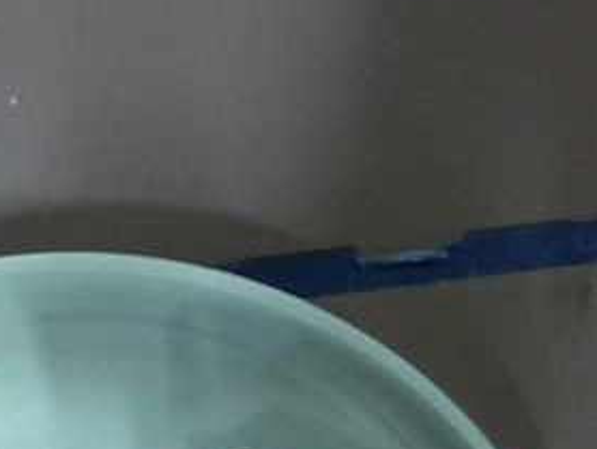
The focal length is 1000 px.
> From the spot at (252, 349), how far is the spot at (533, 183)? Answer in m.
0.067 m
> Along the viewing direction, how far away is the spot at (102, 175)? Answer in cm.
20.0 cm
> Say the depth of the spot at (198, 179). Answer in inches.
7.9 in
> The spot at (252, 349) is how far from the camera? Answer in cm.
19.6 cm
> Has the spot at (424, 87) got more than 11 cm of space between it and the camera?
yes
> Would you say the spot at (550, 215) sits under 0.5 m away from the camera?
yes
